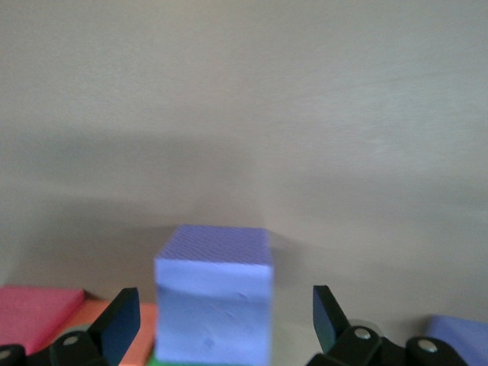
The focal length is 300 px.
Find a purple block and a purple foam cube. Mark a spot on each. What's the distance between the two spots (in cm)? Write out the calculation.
Purple block: pixel (467, 335), depth ≈ 19.9 cm
Purple foam cube: pixel (214, 271), depth ≈ 15.0 cm
Difference in the image plane ≈ 17.6 cm
Depth difference = 19.9 - 15.0 = 4.9 cm
Distance = √(difference in the image plane² + depth difference²) = √(17.6² + 4.9²) = 18.3 cm
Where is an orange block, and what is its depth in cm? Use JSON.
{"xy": [148, 314], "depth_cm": 21.2}
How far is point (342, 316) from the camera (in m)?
0.12
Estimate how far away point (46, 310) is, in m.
0.20
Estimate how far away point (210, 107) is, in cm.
19.5
